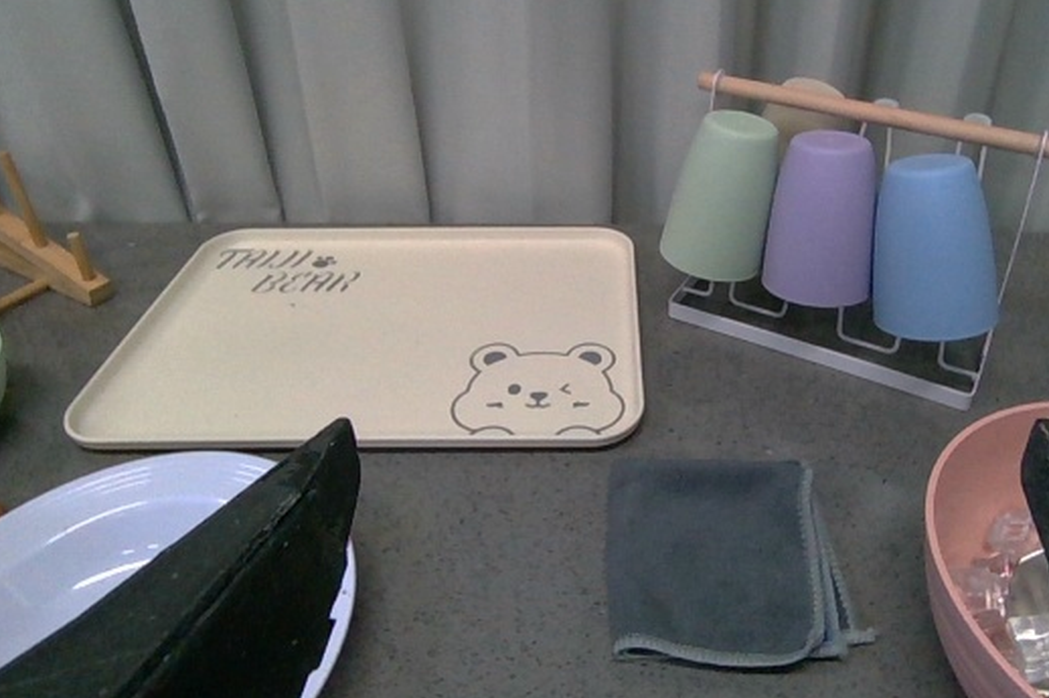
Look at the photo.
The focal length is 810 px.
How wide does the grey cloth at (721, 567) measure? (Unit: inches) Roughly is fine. about 5 inches
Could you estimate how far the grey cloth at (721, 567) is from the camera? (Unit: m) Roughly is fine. about 0.43 metres
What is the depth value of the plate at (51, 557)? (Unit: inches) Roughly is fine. about 16 inches
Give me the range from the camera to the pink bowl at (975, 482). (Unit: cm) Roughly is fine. about 40 centimetres
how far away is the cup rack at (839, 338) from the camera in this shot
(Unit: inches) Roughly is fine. about 24 inches
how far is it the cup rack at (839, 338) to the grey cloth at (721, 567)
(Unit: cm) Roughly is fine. about 23 centimetres
